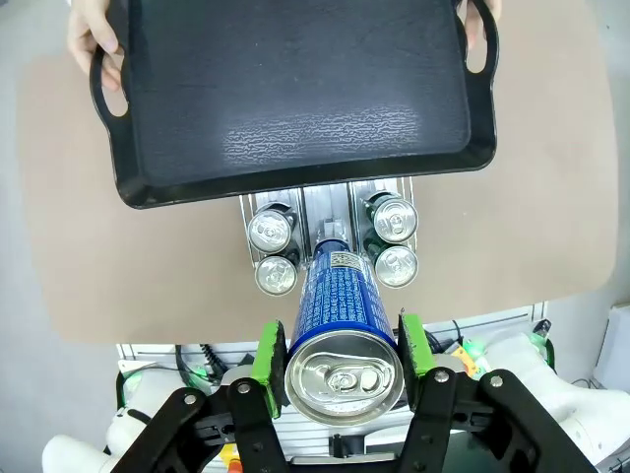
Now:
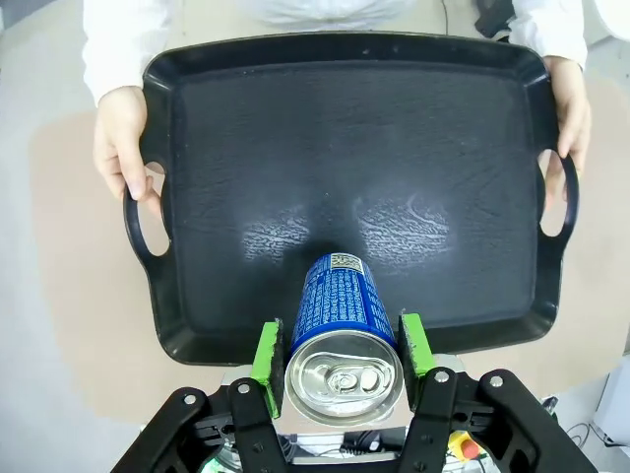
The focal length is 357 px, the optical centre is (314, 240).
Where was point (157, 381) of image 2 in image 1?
[130, 285]
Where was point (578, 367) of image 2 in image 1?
[568, 271]
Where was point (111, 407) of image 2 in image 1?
[87, 323]
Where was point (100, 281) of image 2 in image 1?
[80, 185]
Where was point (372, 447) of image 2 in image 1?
hidden
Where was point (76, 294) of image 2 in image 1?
[57, 203]
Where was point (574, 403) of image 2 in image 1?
[573, 357]
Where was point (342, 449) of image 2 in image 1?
hidden
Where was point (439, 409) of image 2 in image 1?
on the gripper
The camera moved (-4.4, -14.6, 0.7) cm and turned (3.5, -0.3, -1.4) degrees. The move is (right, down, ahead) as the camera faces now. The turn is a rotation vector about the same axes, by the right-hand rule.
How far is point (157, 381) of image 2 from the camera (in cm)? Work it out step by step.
Same point in image 1: (130, 285)
Lens distortion: too large to triangulate
Estimated depth: about 56.5 cm
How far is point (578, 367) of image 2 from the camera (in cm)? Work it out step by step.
Same point in image 1: (568, 271)
Lens distortion: too large to triangulate
Estimated depth: about 53.6 cm
